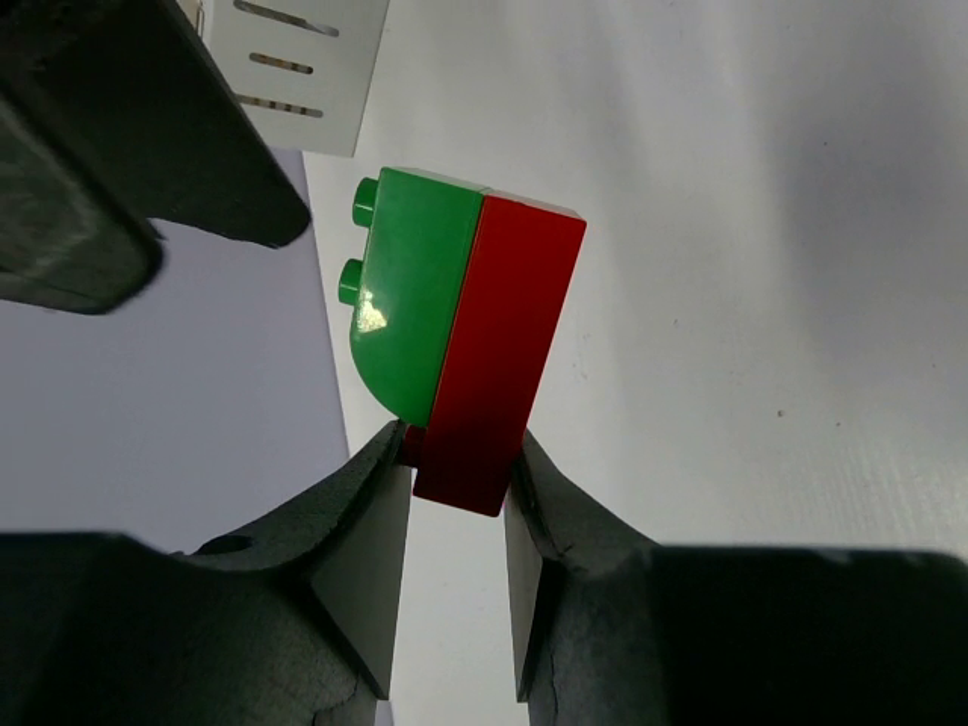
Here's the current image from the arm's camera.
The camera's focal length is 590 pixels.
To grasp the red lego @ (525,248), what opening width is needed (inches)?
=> 0.7in
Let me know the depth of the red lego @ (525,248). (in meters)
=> 0.108m
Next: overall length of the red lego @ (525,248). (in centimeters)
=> 6.2cm
